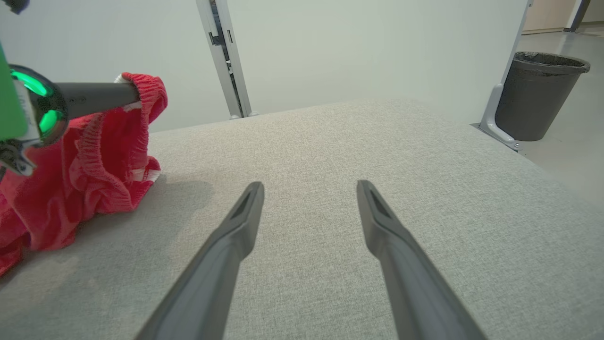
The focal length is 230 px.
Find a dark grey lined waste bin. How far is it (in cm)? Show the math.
Position in the image: (542, 99)
Edge pixels: (523, 141), (554, 54)
Size in pixels = √((554 − 523)² + (141 − 54)²) = 92 px
True size ≈ 34.4 cm
Depth = focal length × true size ÷ size in pixels = 230 × 34.4 ÷ 92 = 86.0 cm
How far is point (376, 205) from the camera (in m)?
0.092
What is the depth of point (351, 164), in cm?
30.2
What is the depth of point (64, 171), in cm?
21.0
